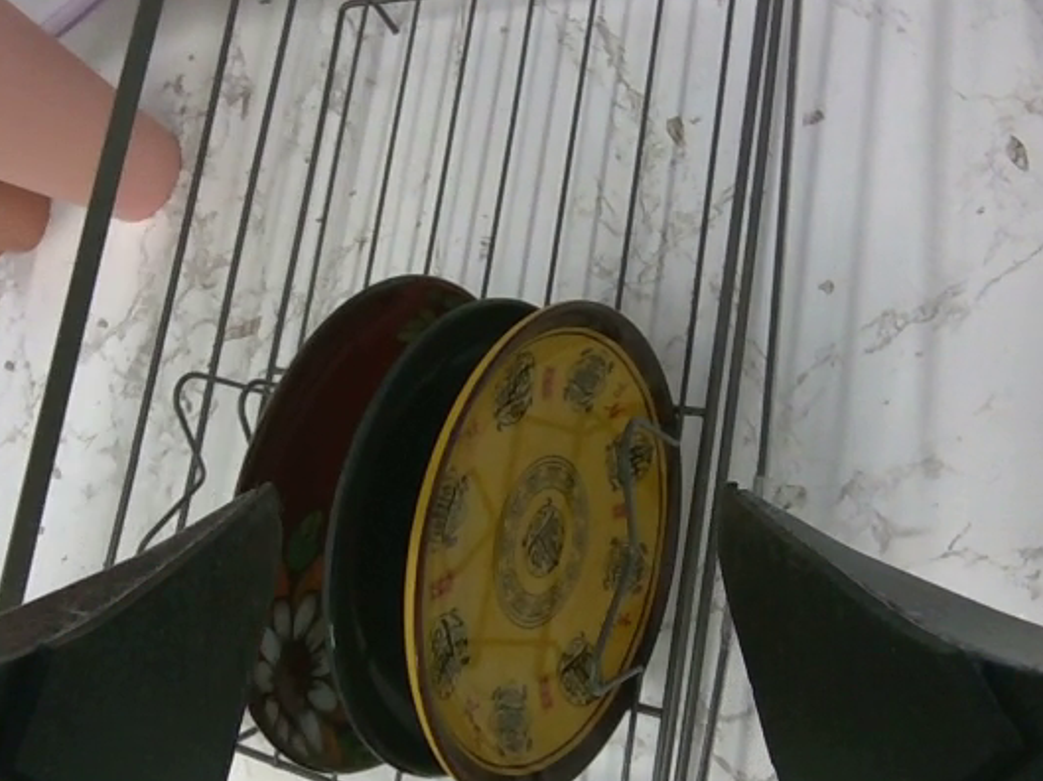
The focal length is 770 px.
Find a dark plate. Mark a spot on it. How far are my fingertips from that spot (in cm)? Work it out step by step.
Where the fingertips would meet: pixel (497, 510), depth ~ 14.9 cm
Dark plate: pixel (373, 513), depth ~ 19.5 cm
Ahead = object depth - fingertip depth = 19.5 - 14.9 = 4.6 cm
Right of the fingertips ~ -3.2 cm
Down from the fingertips ~ 0.7 cm
Total distance = sqrt(ahead**2 + right**2 + down**2) = sqrt(4.6**2 + (-3.2)**2 + 0.7**2) = 5.6 cm
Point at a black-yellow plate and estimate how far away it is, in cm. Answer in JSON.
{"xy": [521, 517], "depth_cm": 23.6}
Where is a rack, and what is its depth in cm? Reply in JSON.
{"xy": [570, 133], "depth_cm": 35.1}
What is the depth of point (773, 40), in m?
0.322
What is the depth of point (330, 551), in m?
0.185
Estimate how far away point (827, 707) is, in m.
0.101
